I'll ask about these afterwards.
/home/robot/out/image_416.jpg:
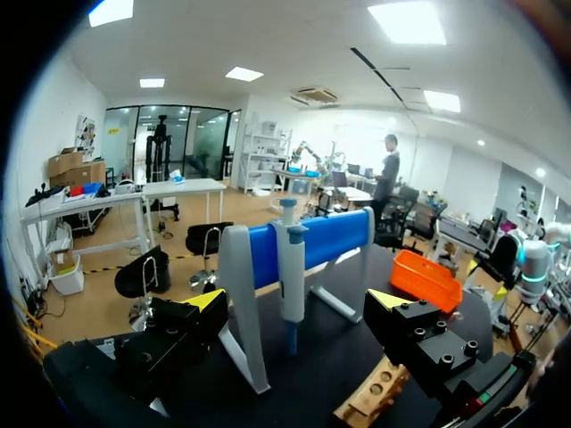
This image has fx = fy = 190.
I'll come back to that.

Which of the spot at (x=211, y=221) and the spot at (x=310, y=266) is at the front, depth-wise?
The spot at (x=310, y=266).
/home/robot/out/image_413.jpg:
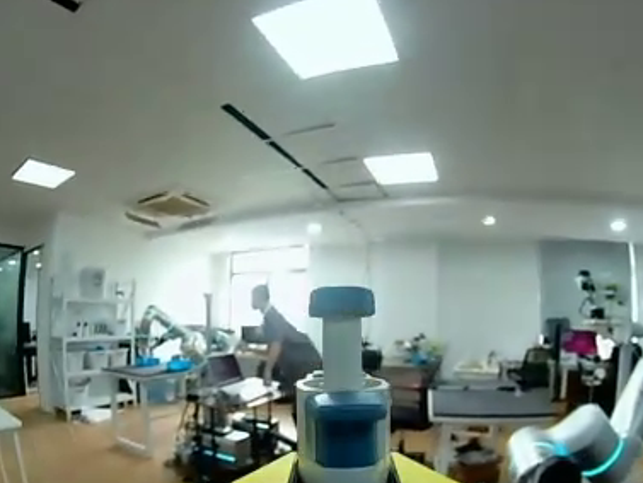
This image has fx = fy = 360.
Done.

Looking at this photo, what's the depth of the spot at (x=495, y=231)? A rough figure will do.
Roughly 4.7 m.
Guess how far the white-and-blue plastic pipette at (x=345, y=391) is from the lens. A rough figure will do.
Roughly 0.1 m.
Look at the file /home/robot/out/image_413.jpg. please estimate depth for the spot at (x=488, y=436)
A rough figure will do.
Roughly 2.7 m.
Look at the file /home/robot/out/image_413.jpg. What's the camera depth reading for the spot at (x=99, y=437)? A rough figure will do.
Roughly 2.7 m.
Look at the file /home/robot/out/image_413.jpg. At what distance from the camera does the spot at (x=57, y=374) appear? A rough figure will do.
Roughly 3.4 m.
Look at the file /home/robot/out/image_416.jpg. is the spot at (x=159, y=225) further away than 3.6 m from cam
No.
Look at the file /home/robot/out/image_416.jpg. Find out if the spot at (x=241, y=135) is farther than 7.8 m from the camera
No.
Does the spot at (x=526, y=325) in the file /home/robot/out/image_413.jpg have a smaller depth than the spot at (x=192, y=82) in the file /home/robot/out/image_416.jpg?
No.
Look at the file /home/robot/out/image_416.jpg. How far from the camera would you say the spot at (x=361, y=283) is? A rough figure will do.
Roughly 0.4 m.
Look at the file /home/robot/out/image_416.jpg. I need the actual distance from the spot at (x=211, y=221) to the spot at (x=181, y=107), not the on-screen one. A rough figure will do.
Roughly 3.9 m.
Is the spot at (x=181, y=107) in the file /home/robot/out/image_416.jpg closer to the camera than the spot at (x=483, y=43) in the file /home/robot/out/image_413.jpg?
No.
